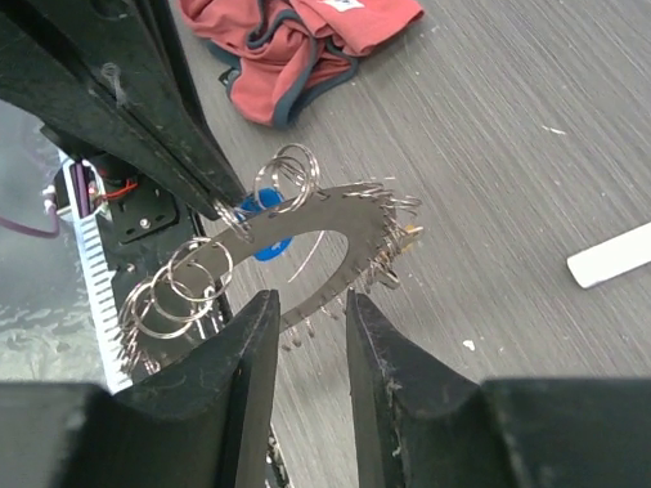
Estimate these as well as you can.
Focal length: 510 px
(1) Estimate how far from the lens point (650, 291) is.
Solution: Roughly 17.4 inches.
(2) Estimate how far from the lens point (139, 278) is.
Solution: Roughly 20.5 inches.
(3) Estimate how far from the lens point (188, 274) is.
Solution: Roughly 7.0 inches.
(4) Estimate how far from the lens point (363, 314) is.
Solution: Roughly 4.8 inches.
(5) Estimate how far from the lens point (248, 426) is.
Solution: Roughly 3.4 inches.
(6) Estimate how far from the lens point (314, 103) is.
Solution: Roughly 22.7 inches.
